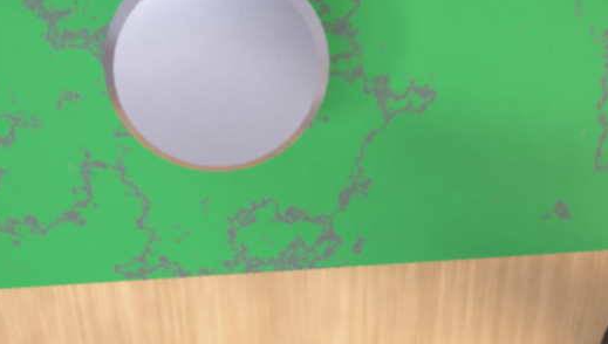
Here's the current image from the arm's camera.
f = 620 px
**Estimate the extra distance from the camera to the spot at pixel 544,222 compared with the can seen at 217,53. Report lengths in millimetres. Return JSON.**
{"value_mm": 178}

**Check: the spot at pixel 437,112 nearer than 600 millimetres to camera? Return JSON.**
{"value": true}

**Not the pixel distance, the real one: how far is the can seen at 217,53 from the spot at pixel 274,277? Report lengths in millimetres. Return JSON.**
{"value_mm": 205}

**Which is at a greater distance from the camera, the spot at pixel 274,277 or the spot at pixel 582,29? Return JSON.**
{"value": "spot at pixel 274,277"}

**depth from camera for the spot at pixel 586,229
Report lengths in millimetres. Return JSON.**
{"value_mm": 377}

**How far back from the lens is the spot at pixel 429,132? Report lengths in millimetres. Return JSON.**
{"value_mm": 338}

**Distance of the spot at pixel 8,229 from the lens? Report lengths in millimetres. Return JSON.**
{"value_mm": 337}

